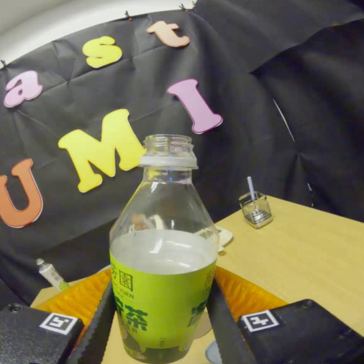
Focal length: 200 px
Under 90 centimeters from the camera, the small tube seen at (50,273)? Reply YES or NO.
YES
How far is the bottle seen at (163,251) from me, looking through this camera?
about 8.8 centimeters
Is the worktop seen at (319,257) further away from the camera than the orange ribbed mat seen at (250,298)? Reply YES or NO.
YES
At what distance from the camera does pixel (49,126) appear?
about 72.1 centimeters
